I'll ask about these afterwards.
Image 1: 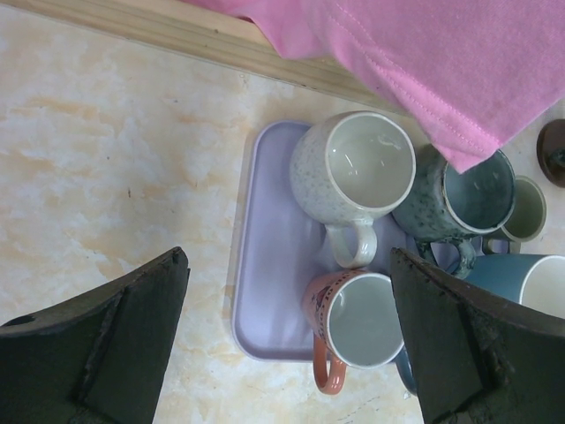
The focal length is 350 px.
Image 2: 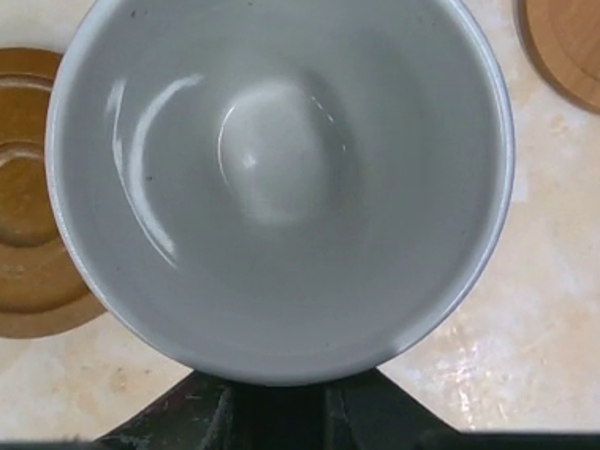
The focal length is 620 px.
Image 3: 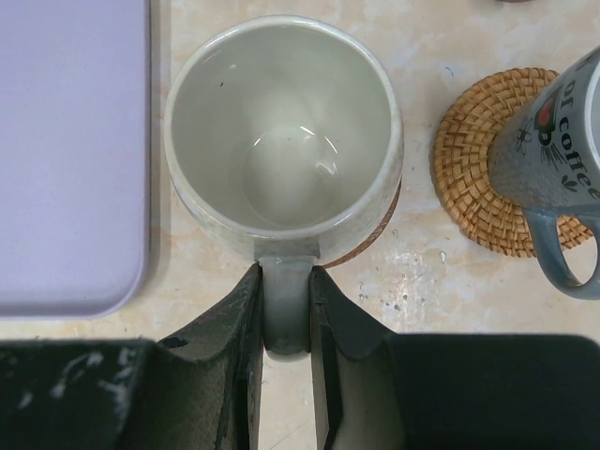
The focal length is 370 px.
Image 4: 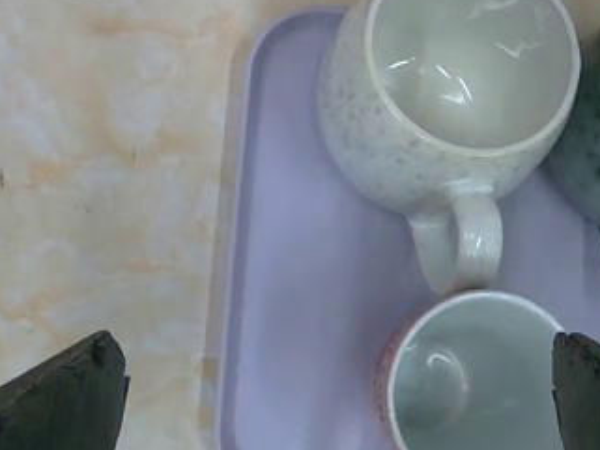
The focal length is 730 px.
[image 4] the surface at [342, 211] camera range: 327 millimetres.
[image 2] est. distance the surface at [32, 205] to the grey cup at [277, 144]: 153 millimetres.
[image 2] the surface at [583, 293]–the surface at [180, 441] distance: 217 millimetres.
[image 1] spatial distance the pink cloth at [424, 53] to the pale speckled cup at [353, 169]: 198 millimetres.
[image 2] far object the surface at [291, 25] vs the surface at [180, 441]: The surface at [291, 25].
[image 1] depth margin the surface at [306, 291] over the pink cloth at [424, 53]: 178 millimetres.
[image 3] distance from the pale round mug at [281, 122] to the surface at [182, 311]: 124 millimetres.
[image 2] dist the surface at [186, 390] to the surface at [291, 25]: 64 millimetres.
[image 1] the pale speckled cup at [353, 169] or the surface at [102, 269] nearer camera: The surface at [102, 269].
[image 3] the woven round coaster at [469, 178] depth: 206 millimetres.
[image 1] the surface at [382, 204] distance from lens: 271 millimetres.
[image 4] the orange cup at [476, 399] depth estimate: 301 millimetres.
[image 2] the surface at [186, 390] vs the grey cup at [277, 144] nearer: The surface at [186, 390].
